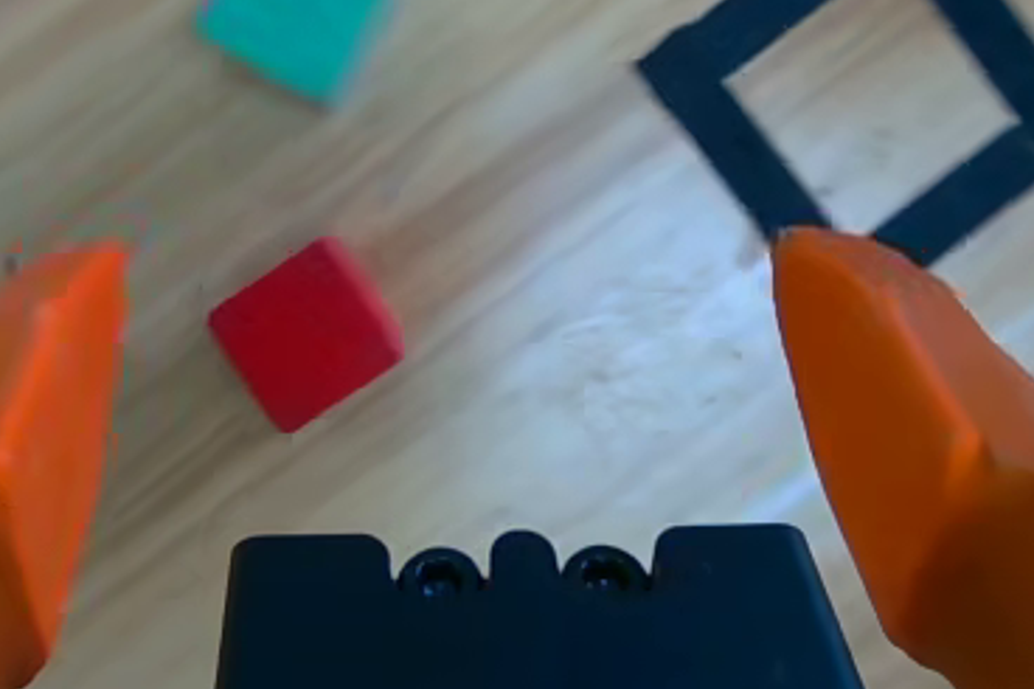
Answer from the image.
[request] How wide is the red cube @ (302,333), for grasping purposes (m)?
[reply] 0.043 meters
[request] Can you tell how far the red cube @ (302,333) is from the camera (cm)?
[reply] 29.9 centimeters
